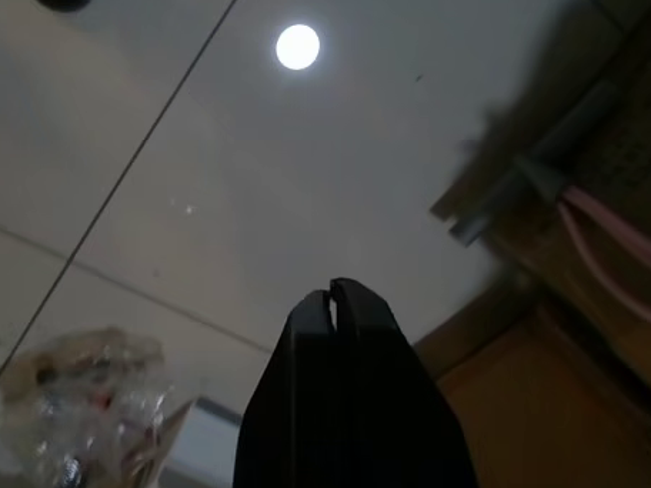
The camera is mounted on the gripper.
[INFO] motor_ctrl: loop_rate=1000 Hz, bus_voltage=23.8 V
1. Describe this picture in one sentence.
A dark gripper points over a dim, pale tiled surface with a bright round reflection, with clear plastic at the lower left and brown wooden-looking furniture and a pink cord or strap at the right.
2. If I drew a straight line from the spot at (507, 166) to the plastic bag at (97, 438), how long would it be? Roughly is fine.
638mm
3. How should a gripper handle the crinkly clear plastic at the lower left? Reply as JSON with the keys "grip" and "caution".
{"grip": "pinch a loose fold of the plastic gently", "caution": "it is thin and may slip or tear, so lift slowly"}
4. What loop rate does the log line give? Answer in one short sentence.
The loop rate is 1000 Hz.
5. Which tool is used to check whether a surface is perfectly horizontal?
A spirit level.
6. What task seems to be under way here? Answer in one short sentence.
The task isn't clear, as the gripper is just pointing at a tiled surface and doesn't seem to be holding anything.
